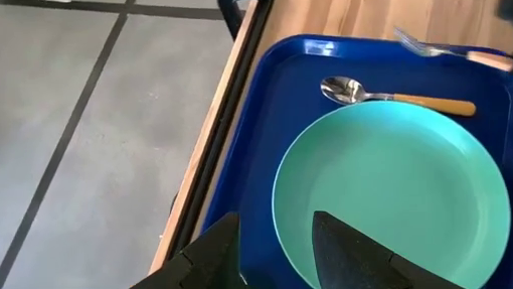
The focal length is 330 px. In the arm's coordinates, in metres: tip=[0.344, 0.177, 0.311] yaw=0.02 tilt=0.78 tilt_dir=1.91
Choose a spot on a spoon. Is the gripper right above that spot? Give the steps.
Spoon: pixel (341, 88)
Spot straight below the gripper: (340, 280)
Offset right in the picture ≈ 0.028 m
Offset up in the picture ≈ 0.256 m
Picture right, in the arm's axes = (cos(yaw), sin(yaw)) = (cos(0.02), sin(0.02)) = (1.000, 0.020)
Picture up, in the arm's axes = (-sin(yaw), cos(yaw)) = (-0.020, 1.000)
Move = offset right · picture right + offset up · picture up = 0.028 · (1.000, 0.020) + 0.256 · (-0.020, 1.000) = (0.023, 0.257) m
Goal = tip + move = (0.344, 0.177) + (0.023, 0.257) = (0.367, 0.434) m
Distance to move = √(0.023² + 0.257²) = 0.258 m
Lined up (within 0.02 m)? 0.258 ≥ 0.02, so no
